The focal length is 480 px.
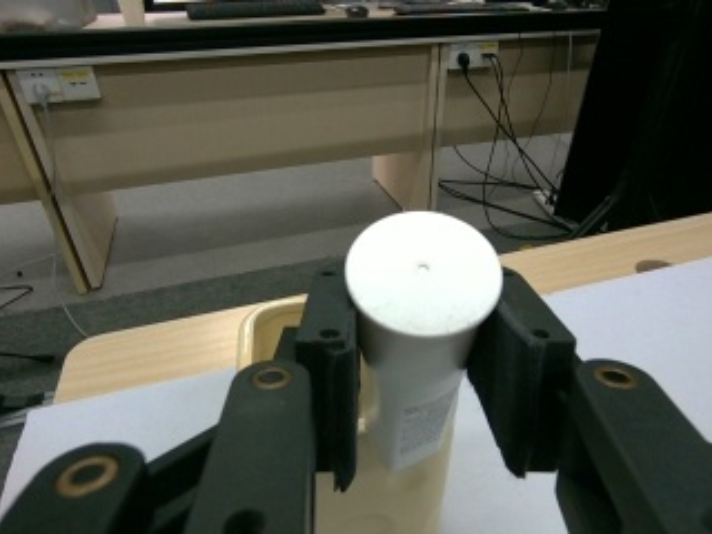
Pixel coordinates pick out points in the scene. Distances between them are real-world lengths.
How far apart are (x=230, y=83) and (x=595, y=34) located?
3.957 feet

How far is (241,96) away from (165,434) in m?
1.31

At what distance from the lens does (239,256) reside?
5.864 ft

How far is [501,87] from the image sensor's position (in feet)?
5.26

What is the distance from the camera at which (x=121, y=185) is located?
4.944ft

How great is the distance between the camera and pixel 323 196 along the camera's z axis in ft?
7.17

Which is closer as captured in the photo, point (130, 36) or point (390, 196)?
point (130, 36)

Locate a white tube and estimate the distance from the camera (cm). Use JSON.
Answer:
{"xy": [421, 334], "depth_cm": 8.3}

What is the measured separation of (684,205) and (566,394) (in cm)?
152.0

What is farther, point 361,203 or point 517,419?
point 361,203

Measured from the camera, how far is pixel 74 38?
3.057ft

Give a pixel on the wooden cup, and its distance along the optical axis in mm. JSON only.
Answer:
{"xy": [392, 490], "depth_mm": 190}

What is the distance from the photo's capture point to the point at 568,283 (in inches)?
18.21

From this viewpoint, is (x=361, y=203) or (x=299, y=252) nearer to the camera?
(x=299, y=252)

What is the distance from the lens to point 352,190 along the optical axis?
223.8 centimetres

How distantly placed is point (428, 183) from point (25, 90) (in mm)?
1234

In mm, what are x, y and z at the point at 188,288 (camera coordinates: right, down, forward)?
(-559, 70, 1629)

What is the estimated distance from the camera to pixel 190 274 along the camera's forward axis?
169.5 cm

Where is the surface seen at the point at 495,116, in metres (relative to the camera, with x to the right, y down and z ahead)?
(0.484, -0.523, 1.662)
